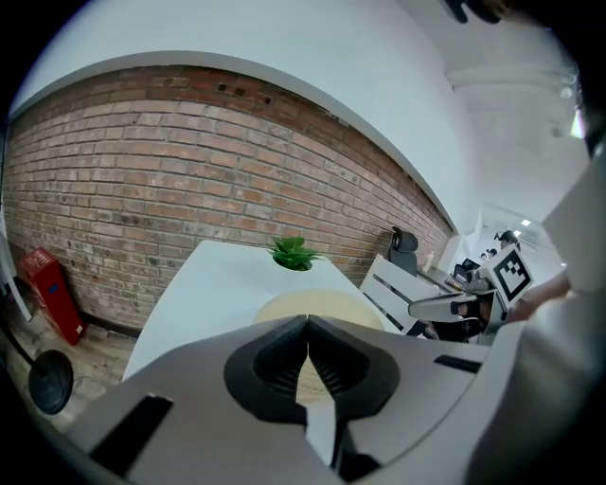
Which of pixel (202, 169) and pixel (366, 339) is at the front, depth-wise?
Pixel (366, 339).
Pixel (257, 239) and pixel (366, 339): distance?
62.2 centimetres.
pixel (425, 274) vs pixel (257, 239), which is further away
Pixel (425, 274).
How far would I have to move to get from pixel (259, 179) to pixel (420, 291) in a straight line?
86.8 centimetres.
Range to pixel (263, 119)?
45.5 centimetres.
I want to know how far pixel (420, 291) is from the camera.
53.5 centimetres.
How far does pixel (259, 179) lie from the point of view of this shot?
54.5 centimetres.
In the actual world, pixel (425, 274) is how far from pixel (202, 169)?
178.6 centimetres.
